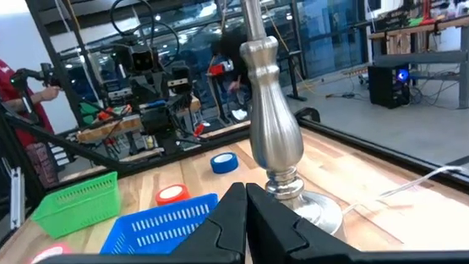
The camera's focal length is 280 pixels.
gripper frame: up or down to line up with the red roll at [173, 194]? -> down
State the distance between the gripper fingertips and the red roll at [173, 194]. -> approximately 0.433 meters
